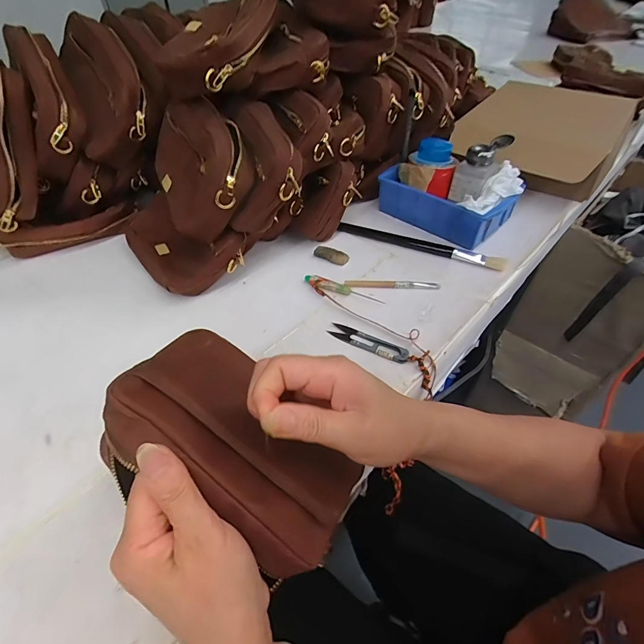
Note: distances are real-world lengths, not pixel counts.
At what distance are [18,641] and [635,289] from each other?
37.90 inches

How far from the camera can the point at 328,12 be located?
1.850ft

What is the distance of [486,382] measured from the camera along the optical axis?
106.6 centimetres

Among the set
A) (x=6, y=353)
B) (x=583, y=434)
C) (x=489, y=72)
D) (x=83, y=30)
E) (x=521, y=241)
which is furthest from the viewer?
(x=489, y=72)

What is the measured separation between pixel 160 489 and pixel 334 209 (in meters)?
0.465

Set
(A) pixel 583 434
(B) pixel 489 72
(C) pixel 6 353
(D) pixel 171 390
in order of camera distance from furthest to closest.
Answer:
(B) pixel 489 72
(C) pixel 6 353
(A) pixel 583 434
(D) pixel 171 390

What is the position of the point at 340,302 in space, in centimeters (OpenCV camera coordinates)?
(2.5, -2.5, 51.1)

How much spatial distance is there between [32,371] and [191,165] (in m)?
0.314

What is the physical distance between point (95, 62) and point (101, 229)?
0.757 ft

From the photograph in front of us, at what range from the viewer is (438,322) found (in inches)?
19.17

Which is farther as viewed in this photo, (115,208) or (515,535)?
(115,208)

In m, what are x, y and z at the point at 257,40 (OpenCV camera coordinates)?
(-0.079, -0.344, 0.469)

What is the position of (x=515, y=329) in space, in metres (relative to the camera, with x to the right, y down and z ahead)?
(0.494, 0.019, 0.983)

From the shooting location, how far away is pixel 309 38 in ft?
1.690

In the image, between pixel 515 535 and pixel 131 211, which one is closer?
pixel 515 535

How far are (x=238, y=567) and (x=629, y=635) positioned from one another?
234 mm

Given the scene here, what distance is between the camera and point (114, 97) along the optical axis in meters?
0.519

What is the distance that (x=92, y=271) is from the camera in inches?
22.62

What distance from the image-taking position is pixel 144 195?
0.685m

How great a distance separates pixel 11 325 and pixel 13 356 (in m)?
0.061

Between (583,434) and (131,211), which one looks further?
(131,211)

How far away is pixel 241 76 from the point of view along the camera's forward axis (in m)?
0.464

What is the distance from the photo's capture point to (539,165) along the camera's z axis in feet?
2.532
